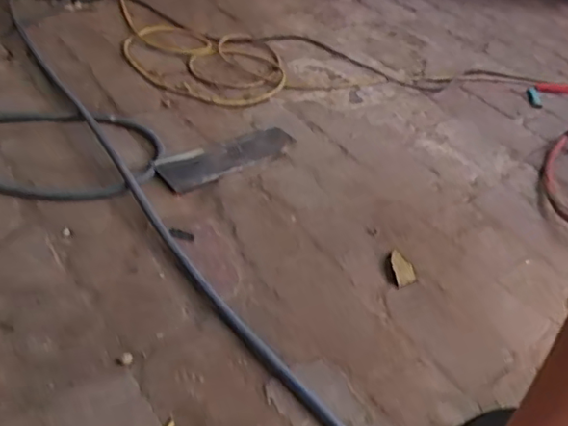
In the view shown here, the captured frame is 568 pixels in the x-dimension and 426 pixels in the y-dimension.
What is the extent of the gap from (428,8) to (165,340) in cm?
139.4

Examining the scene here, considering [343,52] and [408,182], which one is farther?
[343,52]

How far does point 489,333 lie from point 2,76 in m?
0.90

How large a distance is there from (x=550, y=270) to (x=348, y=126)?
48.2cm

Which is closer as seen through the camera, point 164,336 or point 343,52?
point 164,336

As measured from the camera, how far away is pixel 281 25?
1399mm

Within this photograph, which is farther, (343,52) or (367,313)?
(343,52)

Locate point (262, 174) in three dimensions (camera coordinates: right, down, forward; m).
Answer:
(-0.038, -0.066, 1.035)

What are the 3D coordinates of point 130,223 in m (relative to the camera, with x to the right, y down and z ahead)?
(-0.229, 0.015, 0.892)

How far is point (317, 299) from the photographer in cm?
87.7

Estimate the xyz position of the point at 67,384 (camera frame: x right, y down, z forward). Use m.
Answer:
(-0.256, 0.202, 0.707)

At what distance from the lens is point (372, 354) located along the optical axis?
815 mm

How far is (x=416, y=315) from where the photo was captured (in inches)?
34.63

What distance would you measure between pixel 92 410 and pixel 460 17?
153.7cm

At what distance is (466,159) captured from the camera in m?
1.25

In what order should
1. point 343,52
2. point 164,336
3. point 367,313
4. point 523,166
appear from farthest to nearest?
point 343,52, point 523,166, point 367,313, point 164,336

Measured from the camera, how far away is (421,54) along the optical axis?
1.55 metres

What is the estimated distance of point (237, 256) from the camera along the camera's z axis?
904mm

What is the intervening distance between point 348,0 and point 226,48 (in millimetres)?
503

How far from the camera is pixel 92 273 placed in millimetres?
818

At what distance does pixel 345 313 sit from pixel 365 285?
0.07 metres

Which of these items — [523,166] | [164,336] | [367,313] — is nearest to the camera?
[164,336]

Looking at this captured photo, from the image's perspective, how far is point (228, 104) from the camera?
3.792 feet
